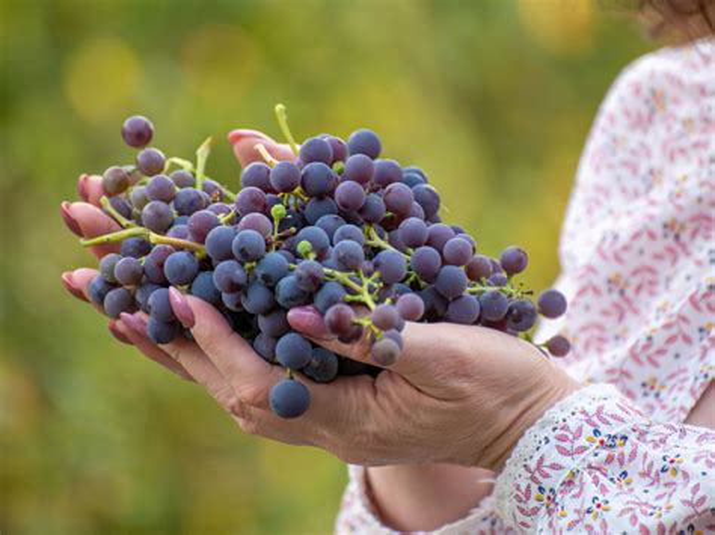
How long is the bunch of grapes near (305, 255) from one end to the other?
approx. 20.7 centimetres

What distance separates the grape stem near (202, 160) from the camera?
approx. 75.3 centimetres

I'd like to know the width of the green stem near (115, 237).
approx. 0.4 centimetres

What would you say the width of the grape stem near (202, 160) is?
approx. 0.4 centimetres

